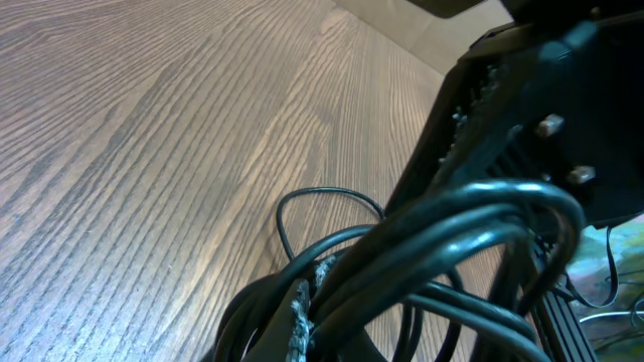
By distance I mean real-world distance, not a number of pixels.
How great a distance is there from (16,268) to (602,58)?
26.5 centimetres

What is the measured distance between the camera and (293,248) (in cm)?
27.0

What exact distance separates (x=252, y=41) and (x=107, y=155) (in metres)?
0.291

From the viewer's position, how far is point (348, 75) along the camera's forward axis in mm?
554

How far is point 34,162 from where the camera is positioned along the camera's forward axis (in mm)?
209

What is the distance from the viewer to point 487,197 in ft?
0.251

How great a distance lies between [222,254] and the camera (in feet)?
0.770

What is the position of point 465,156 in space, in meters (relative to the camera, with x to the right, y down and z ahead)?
(0.047, -0.008, 0.107)

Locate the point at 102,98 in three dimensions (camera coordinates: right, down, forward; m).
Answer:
(-0.183, -0.069, 0.268)

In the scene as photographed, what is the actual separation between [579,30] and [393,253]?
8.4 centimetres

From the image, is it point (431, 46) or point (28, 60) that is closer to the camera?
point (28, 60)

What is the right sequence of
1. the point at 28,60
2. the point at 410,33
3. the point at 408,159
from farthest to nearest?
the point at 410,33 > the point at 408,159 > the point at 28,60

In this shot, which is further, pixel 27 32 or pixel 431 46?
pixel 431 46

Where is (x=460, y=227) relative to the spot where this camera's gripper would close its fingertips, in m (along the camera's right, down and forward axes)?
(0.032, -0.023, -0.022)

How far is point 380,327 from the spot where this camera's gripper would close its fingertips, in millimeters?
194

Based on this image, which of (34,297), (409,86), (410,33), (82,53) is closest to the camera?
(34,297)

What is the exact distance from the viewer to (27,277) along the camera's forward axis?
0.171m

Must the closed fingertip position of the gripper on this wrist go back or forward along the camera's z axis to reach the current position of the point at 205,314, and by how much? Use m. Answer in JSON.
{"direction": "forward", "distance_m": 0.108}

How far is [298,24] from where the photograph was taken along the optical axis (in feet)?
1.937

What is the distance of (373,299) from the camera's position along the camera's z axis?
0.072 metres

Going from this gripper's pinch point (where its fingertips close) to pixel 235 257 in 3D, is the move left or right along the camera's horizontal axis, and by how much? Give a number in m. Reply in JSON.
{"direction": "left", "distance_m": 0.062}

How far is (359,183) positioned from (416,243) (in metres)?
0.302

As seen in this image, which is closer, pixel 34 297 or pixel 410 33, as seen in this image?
pixel 34 297

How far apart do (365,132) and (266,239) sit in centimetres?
25.2

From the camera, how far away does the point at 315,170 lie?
34.9 cm

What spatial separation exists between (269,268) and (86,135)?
0.550ft

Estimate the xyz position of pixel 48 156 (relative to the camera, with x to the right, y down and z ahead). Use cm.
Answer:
(-18.3, -1.7, 21.6)
